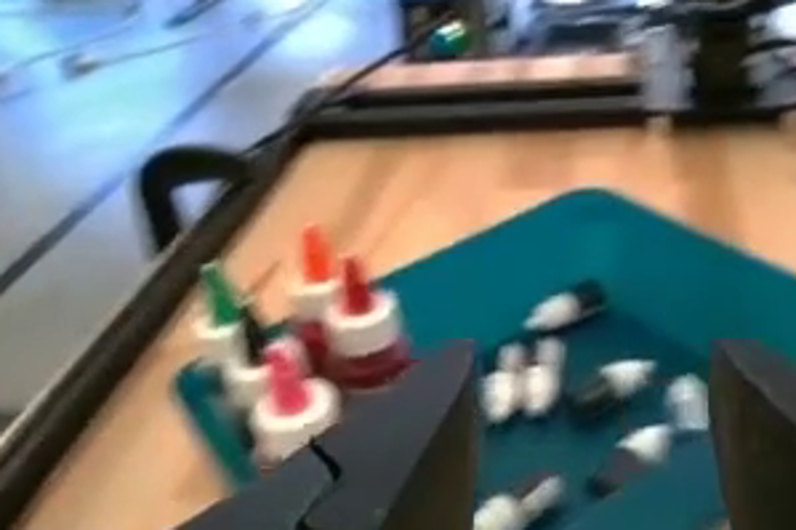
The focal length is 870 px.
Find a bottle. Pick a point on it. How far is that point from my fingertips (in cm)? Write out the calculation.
Where the fingertips would meet: pixel (602, 380), depth ≈ 11.0 cm
Bottle: pixel (366, 326), depth ≈ 34.0 cm
Ahead = object depth − fingertip depth = 34.0 − 11.0 = 23.0 cm
Right of the fingertips ≈ -7.2 cm
Down from the fingertips ≈ 1.9 cm
Total distance = √(ahead² + right² + down²) = √(23.0² + (-7.2)² + 1.9²) = 24.2 cm
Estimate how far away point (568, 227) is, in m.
0.489
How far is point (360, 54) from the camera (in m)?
3.577
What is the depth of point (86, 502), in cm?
40.4
